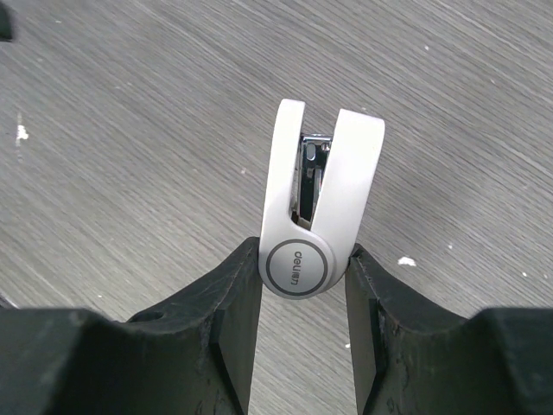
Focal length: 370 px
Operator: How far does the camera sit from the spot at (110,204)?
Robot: 26.5 centimetres
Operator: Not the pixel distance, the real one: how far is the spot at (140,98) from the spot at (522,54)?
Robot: 24.5 centimetres
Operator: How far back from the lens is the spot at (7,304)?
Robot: 27.9 centimetres
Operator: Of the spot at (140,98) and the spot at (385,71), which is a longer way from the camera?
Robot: the spot at (140,98)
